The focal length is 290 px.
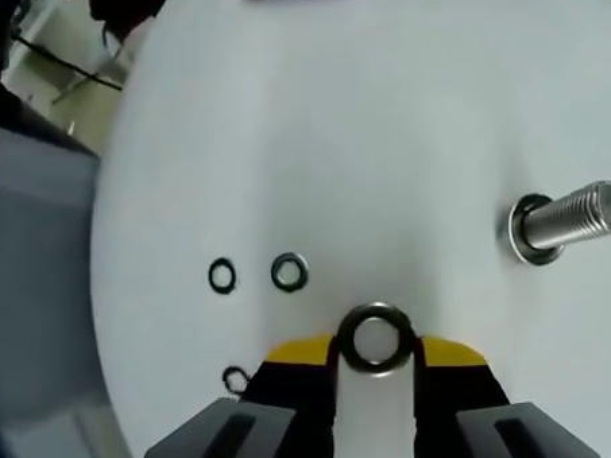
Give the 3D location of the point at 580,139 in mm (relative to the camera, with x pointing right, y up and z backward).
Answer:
(164, 55, -107)

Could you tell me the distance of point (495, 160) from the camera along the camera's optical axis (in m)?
0.121

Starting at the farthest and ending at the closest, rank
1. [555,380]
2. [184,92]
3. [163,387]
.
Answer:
[184,92] > [163,387] > [555,380]

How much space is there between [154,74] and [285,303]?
207mm

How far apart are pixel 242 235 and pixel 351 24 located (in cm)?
15.0

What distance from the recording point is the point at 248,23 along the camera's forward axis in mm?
175

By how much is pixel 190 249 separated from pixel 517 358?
18.1 centimetres

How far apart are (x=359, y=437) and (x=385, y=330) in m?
0.061

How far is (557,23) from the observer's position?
4.64 inches

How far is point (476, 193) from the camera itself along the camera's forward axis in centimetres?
12.1

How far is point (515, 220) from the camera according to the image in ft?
0.330

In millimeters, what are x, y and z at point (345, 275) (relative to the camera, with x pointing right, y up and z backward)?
(18, -22, -130)

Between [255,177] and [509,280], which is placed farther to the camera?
[255,177]

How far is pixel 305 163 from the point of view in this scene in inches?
5.65

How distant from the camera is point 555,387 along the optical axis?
9.2 cm

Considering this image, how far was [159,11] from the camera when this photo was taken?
0.217m

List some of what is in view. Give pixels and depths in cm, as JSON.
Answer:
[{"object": "large washer", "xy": [375, 311], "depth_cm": 12.2}, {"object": "bolt", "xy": [568, 218], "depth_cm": 6.6}]
